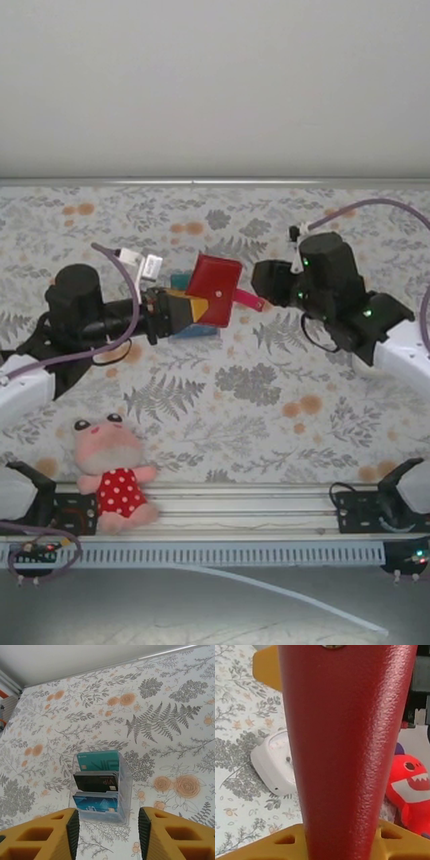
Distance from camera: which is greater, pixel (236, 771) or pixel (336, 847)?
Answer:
Pixel (236, 771), I'd say.
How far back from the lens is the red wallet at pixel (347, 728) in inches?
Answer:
2.3 inches or so.
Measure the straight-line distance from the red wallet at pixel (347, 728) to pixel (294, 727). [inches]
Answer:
Roughly 0.5 inches.
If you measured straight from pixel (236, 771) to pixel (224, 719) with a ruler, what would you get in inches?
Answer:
Approximately 3.8 inches.
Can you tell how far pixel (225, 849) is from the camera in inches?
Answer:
About 14.6 inches.
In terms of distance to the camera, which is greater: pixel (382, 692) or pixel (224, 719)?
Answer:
It's pixel (224, 719).
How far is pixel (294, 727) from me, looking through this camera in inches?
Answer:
2.5 inches from the camera.
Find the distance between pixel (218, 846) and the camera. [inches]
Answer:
I'd say 14.5 inches.
